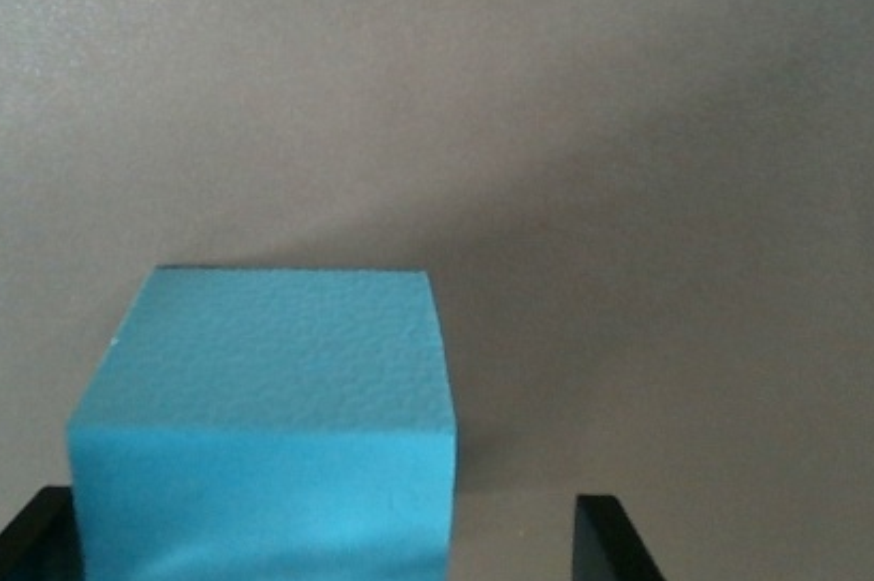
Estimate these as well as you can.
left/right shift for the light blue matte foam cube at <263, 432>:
8 millimetres left
